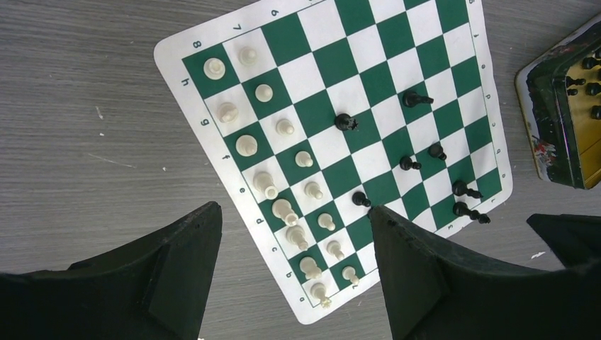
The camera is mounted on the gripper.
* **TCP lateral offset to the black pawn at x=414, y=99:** 12.2 centimetres right
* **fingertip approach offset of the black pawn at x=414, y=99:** 18.1 centimetres
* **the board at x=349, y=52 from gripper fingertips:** 20.9 centimetres
